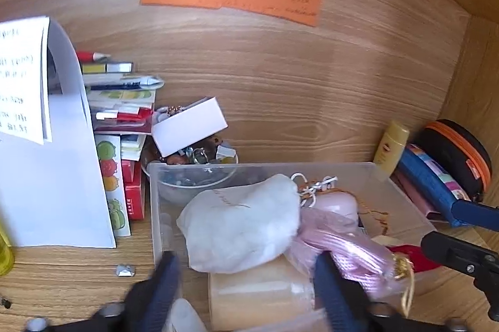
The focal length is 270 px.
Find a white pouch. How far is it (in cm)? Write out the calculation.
Pixel: (233, 229)
Opposite edges: (185, 239), (299, 213)
Size in pixels = sqrt((299 - 185)**2 + (239 - 213)**2) = 117 px
Real size ~ 7.1 cm
Distance from the camera = focal length * real size / size in pixels = 270 * 7.1 / 117 = 16.4 cm
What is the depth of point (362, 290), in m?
0.084
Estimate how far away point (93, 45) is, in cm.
22.9
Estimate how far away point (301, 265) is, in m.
0.148
